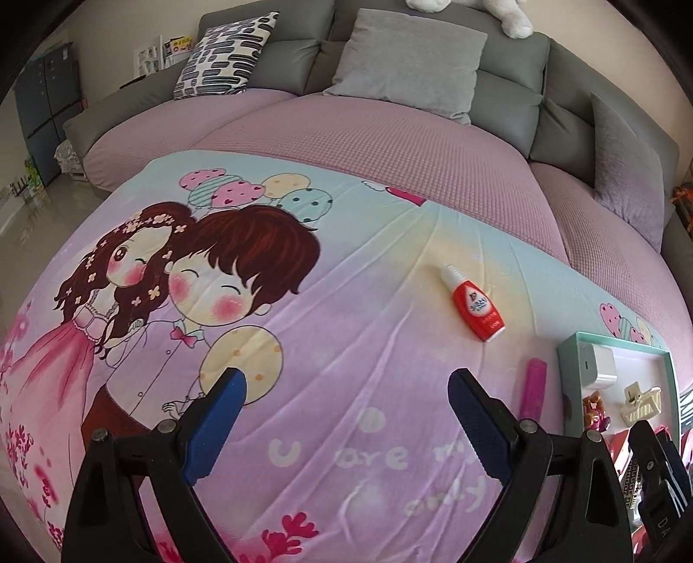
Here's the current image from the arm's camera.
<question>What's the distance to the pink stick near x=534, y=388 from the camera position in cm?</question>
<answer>16.9 cm.</answer>
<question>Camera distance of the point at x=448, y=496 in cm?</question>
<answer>13.3 cm.</answer>
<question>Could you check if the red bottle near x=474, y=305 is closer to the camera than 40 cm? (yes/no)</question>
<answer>Yes.</answer>
